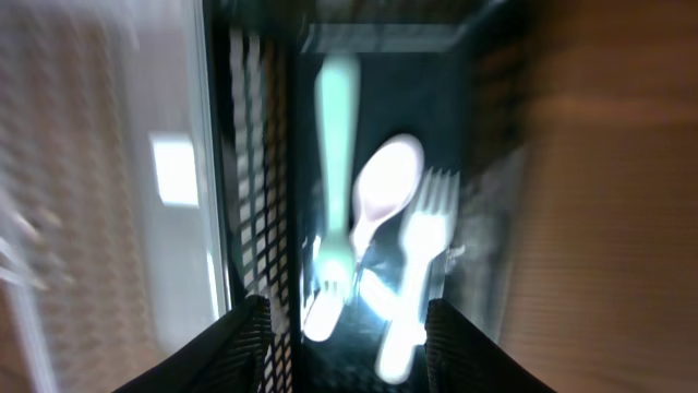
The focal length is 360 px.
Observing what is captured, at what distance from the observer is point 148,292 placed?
0.290 meters

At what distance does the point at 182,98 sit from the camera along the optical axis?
237mm

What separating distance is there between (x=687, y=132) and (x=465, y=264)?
141mm

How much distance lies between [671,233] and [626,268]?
31 millimetres

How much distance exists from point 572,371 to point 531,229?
0.367ft

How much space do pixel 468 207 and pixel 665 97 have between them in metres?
0.118

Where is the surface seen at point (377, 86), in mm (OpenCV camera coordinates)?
(19, -64, 209)

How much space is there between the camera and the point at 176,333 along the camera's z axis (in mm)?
297

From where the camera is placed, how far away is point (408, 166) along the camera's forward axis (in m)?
0.212

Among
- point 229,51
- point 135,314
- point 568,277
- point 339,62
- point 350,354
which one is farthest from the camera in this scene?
point 135,314

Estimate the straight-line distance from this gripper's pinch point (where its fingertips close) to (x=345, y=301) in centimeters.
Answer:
15.8

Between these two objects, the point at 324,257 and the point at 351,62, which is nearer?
the point at 351,62

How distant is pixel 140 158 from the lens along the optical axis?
25.4cm

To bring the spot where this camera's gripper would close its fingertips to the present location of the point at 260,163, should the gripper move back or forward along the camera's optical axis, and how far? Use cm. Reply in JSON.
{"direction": "forward", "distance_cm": 8.9}

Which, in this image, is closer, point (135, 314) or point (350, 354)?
point (350, 354)

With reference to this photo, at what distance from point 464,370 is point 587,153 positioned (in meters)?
0.189

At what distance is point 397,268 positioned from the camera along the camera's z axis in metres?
0.237

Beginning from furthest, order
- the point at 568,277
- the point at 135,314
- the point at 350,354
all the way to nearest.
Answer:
the point at 135,314, the point at 350,354, the point at 568,277

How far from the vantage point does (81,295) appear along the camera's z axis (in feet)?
0.997

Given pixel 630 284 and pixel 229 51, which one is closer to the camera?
pixel 229 51

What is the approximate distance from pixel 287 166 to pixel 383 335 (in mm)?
138

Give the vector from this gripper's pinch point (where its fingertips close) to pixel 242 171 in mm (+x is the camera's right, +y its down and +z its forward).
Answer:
(-48, -46, 72)

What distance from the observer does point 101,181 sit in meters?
0.268

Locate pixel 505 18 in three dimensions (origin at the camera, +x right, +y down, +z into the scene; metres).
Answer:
(0.087, -0.096, 0.191)

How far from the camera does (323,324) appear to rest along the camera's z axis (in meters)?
0.256

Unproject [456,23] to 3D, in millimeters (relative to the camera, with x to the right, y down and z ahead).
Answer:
(61, -95, 195)

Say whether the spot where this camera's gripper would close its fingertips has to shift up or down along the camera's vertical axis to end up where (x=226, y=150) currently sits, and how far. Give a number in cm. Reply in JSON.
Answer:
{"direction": "up", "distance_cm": 5.4}
